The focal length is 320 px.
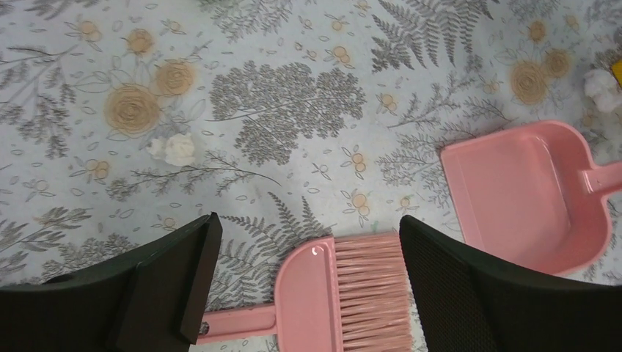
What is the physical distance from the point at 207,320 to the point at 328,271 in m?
0.10

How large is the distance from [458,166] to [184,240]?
25.9 cm

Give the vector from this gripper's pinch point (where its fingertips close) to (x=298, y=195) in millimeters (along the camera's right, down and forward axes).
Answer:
(-10, -5, 117)

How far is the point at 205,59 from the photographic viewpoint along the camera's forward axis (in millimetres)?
258

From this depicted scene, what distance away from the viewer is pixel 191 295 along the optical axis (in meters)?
0.11

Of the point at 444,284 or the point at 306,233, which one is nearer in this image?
the point at 444,284

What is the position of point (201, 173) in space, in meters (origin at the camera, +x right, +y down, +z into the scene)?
(-0.089, -0.005, 0.253)

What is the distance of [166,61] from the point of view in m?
0.25

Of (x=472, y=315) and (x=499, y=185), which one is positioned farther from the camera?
(x=499, y=185)

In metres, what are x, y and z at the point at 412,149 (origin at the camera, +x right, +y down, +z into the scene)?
(0.091, -0.027, 0.287)

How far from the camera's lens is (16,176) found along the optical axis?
22.9cm

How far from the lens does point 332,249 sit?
0.853 feet

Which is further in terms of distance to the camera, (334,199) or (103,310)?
(334,199)

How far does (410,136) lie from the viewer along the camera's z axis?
0.29 m

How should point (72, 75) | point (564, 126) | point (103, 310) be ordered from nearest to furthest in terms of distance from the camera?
point (103, 310)
point (72, 75)
point (564, 126)

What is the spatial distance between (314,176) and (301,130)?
4.0cm

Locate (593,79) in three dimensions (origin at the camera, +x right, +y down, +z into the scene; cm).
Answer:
(28.0, -9.9, 31.1)

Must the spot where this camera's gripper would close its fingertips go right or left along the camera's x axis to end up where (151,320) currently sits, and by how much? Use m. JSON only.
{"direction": "left", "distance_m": 0.042}

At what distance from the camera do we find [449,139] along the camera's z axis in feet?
0.97

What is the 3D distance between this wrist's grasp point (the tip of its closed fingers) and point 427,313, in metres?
0.07

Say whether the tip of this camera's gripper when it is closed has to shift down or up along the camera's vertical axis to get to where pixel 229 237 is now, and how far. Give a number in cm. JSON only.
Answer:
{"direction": "down", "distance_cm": 2.8}

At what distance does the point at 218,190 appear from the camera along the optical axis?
0.835 feet

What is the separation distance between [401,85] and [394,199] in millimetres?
104

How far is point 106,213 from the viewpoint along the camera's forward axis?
239 millimetres

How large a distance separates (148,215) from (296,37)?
0.19 m

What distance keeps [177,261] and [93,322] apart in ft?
0.12

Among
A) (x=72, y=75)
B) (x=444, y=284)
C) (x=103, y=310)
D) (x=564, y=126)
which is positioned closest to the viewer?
(x=103, y=310)
